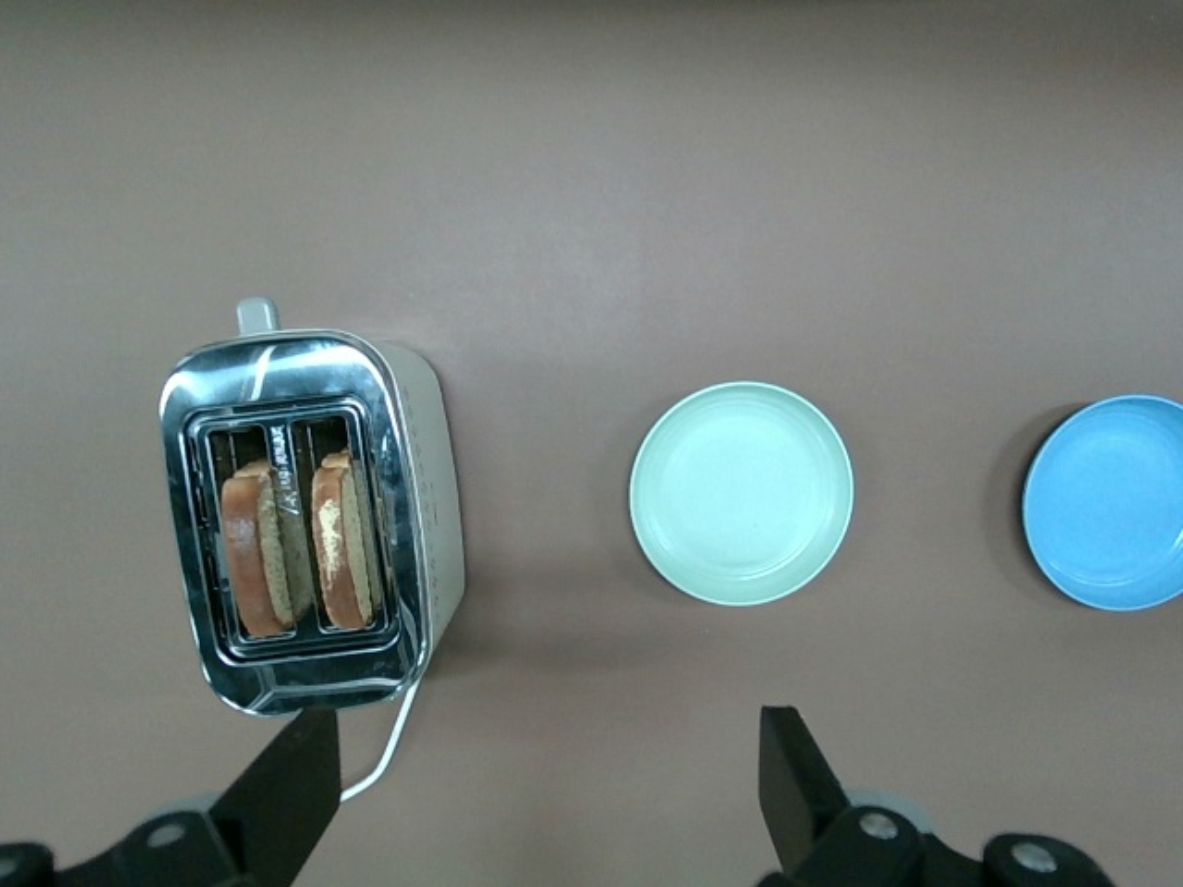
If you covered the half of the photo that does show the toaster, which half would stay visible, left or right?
Right.
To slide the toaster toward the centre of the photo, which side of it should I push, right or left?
Left.
